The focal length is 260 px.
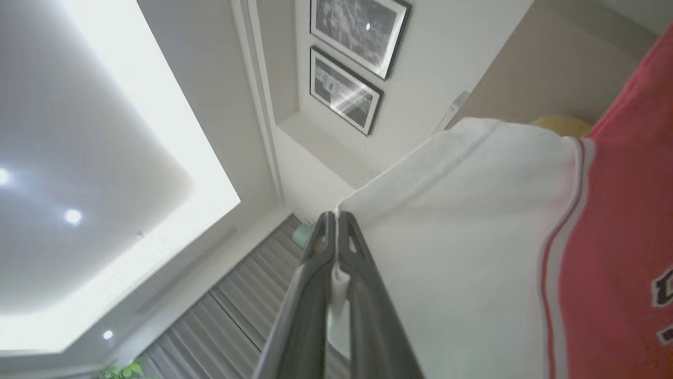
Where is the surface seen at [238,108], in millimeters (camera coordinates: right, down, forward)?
(-827, -780, 2144)

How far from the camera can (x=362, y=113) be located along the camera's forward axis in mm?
1797

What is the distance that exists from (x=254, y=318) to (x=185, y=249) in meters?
1.25

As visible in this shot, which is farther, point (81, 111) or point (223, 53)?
point (223, 53)

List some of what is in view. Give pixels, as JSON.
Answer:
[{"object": "white sleeve", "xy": [462, 221]}]

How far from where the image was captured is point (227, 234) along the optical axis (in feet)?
11.35

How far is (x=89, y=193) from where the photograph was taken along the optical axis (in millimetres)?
1773

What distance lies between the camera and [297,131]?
89.76 inches

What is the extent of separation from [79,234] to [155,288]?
1.38m

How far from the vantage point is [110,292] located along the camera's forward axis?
249.1 centimetres

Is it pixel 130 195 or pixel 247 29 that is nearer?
pixel 247 29

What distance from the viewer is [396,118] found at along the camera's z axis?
1.66 metres

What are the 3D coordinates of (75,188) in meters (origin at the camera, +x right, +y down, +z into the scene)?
(-1.789, -0.084, 1.672)

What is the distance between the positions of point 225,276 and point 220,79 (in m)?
2.64

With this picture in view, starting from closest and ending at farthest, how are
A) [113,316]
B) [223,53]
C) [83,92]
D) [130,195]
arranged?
[83,92] → [223,53] → [130,195] → [113,316]

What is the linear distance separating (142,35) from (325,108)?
1.23m

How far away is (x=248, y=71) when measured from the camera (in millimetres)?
1926

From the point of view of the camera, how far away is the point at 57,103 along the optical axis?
1.28 meters
